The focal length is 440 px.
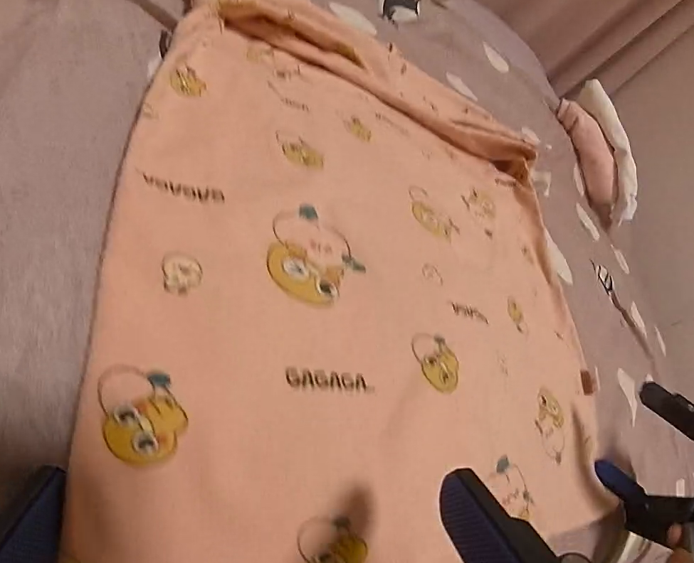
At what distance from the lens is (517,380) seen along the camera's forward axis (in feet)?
0.711

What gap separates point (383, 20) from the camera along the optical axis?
0.532 m

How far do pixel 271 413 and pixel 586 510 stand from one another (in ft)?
0.763

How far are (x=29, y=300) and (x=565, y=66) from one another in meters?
1.818

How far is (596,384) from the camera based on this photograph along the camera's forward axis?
0.303m

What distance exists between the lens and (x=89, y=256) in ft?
0.363

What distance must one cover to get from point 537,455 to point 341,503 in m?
0.133

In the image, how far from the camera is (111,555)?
0.244 ft

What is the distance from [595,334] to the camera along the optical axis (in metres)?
0.390

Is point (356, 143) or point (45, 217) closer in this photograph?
point (45, 217)

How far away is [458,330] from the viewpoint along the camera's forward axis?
195mm

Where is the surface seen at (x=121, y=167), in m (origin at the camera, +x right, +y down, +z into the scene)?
(-0.076, -0.043, 0.135)

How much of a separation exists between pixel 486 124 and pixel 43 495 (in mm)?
422

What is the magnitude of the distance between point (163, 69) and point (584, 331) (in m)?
0.386

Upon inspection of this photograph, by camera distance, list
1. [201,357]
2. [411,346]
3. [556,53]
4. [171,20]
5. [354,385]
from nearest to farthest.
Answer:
[201,357] < [354,385] < [411,346] < [171,20] < [556,53]

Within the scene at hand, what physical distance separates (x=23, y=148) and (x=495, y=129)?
0.374 m

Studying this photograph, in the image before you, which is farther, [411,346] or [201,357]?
[411,346]

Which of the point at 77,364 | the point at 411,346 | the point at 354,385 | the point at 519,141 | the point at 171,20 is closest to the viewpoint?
the point at 77,364

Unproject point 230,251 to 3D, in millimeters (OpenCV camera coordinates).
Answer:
(-38, -10, 140)

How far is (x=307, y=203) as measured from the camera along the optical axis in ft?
0.582

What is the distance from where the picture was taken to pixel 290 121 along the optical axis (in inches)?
8.20

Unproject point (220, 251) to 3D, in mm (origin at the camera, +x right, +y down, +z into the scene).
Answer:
(-41, -10, 137)

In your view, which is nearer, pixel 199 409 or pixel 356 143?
pixel 199 409
